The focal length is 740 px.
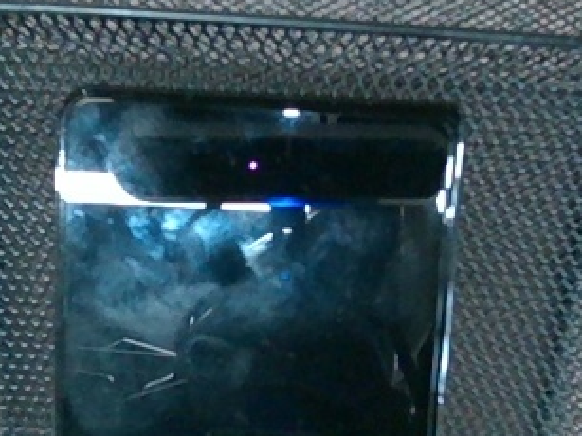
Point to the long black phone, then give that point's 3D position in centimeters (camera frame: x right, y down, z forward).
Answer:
(254, 421), at (-0.7, 3.8, 13.4)

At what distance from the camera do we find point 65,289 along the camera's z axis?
13.3 cm

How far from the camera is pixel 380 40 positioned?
134mm

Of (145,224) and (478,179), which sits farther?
(478,179)

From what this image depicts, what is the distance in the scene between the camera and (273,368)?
13.3 cm

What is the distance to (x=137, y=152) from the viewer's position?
0.13 m

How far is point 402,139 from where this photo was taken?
132 mm

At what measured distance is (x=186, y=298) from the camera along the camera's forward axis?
0.436 ft

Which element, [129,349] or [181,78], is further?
[181,78]

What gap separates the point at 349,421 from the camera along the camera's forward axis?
0.13 metres

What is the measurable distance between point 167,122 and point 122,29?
0.02 meters

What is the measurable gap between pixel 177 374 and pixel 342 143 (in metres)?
0.05

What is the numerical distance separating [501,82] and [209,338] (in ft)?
0.59

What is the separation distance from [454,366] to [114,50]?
0.593 ft

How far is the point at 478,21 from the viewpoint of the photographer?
26.7cm

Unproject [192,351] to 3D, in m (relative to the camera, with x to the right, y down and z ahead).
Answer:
(-0.018, 0.024, 0.133)

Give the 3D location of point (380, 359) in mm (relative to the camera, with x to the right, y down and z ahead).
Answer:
(16, 26, 133)

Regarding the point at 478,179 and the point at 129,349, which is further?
the point at 478,179
